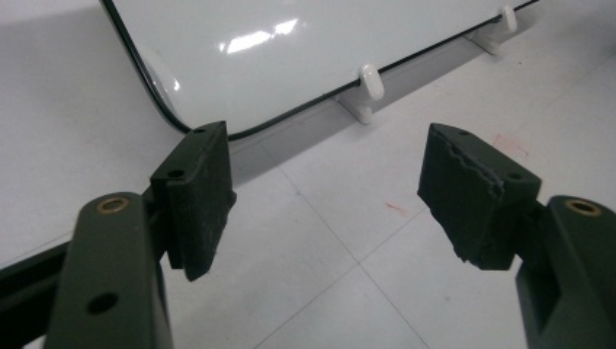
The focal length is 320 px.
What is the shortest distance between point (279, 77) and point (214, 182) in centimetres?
9.1

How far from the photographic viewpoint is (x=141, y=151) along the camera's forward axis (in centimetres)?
17.7

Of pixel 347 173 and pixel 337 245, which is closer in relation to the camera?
pixel 337 245

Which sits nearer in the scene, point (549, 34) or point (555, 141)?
point (555, 141)

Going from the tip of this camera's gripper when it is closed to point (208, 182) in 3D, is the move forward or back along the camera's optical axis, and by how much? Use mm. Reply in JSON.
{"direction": "back", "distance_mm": 20}

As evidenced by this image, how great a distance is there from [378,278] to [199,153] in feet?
0.371

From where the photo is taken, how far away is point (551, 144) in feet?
0.779

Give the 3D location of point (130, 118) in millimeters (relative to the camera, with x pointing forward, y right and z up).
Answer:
(188, -107, 34)

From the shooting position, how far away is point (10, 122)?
17.3cm

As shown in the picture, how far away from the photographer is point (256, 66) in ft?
0.524

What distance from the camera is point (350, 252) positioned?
16.5 cm

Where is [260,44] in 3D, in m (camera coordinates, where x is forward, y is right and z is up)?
(0.160, -0.024, 0.066)

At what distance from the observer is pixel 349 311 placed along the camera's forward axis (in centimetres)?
14.8

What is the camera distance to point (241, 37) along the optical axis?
155 millimetres

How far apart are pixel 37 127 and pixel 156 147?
65 millimetres

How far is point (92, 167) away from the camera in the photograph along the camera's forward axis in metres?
0.167

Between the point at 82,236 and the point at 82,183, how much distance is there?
119 millimetres

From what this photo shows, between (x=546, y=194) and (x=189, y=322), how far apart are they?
0.229 metres

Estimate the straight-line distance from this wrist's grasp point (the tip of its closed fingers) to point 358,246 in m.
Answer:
0.076

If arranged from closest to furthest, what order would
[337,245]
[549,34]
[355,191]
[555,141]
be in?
[337,245], [355,191], [555,141], [549,34]

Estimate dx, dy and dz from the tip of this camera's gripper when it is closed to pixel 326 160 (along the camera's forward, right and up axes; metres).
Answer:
(0.087, 0.006, 0.004)

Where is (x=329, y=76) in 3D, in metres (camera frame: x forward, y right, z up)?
(0.182, 0.012, 0.057)

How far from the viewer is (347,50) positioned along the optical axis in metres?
0.188

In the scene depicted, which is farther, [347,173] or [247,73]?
[347,173]

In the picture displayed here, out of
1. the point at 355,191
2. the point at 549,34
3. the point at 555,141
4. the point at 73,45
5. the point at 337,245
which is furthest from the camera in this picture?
the point at 549,34

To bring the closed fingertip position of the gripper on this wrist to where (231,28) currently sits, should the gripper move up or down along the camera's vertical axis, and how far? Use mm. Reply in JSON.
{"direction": "up", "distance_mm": 66}

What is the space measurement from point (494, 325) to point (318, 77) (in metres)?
0.158
